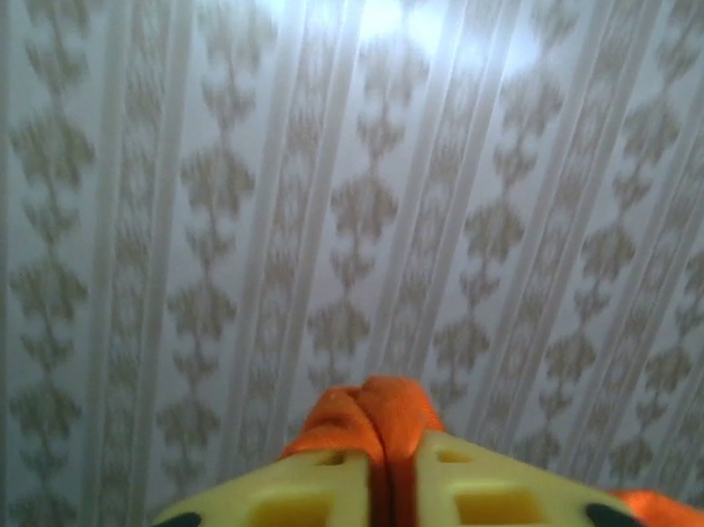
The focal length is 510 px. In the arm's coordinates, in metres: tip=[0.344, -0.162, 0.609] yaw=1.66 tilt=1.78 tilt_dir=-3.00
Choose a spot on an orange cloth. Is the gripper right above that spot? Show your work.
Orange cloth: at (380, 419)
Going straight down, the gripper lands at: (392, 452)
Gap right in the image ≈ -0.004 m
Gap up in the image ≈ -0.004 m
Image right, in the arm's axes = (cos(yaw), sin(yaw)) = (cos(1.66), sin(1.66)) = (-0.089, 0.996)
Image up, in the arm's axes = (-sin(yaw), cos(yaw)) = (-0.996, -0.089)
Move = gap right · image right + gap up · image up = -0.004 · (-0.089, 0.996) + (-0.004) · (-0.996, -0.089) = (0.004, -0.004) m
New position = tip + move = (0.344, -0.162) + (0.004, -0.004) = (0.348, -0.166) m
Length of the move = √(0.004² + (-0.004)²) = 0.006 m
Lined up (within 0.02 m)? 0.006 < 0.02, so yes
